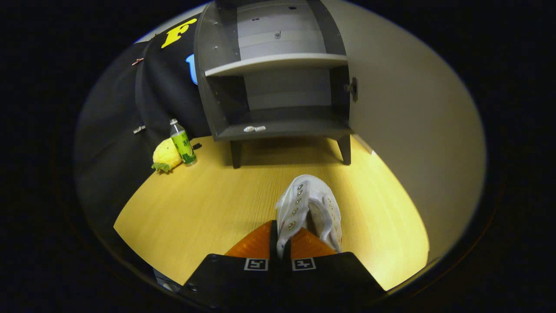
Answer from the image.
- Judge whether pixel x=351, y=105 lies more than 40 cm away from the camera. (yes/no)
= no
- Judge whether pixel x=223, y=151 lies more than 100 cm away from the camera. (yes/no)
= no
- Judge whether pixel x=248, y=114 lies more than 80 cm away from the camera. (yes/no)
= no
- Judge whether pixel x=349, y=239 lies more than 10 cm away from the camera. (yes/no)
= yes
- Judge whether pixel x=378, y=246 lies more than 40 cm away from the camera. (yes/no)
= no
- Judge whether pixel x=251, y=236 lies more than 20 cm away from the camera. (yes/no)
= no
